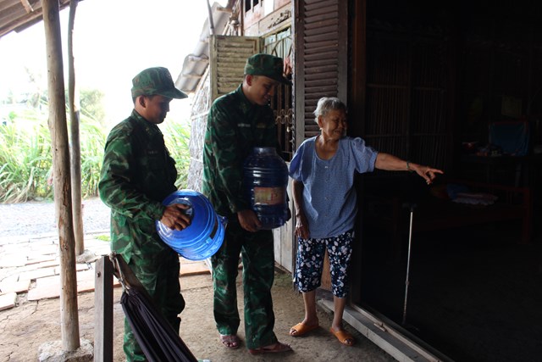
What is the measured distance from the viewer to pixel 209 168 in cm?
290

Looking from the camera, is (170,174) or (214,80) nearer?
(170,174)

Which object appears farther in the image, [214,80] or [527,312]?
[214,80]

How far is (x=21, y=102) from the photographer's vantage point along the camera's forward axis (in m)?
18.0

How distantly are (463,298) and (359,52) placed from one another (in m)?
2.54

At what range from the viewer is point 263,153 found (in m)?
2.92

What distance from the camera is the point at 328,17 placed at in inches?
135

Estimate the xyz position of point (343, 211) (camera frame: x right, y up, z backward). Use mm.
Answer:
(545, -230, -3096)

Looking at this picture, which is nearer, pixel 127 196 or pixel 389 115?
pixel 127 196

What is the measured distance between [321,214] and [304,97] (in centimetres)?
121

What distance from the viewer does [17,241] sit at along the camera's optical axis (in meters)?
6.53

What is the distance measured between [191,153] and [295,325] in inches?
164

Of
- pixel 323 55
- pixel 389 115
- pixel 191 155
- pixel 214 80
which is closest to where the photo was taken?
pixel 323 55

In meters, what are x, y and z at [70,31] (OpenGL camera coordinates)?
(-2.56, 1.90, -5.25)

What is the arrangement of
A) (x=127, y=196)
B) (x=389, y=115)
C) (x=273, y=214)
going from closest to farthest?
(x=127, y=196)
(x=273, y=214)
(x=389, y=115)

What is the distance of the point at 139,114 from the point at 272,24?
3.52 metres

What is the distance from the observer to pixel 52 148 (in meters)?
2.89

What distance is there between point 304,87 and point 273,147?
100 cm

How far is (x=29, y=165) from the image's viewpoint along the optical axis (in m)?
10.2

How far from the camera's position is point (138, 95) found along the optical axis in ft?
7.39

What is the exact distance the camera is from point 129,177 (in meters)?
2.13

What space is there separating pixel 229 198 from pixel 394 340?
1.61 m

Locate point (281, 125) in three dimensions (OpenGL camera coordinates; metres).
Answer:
(0.13, 0.68, -5.00)
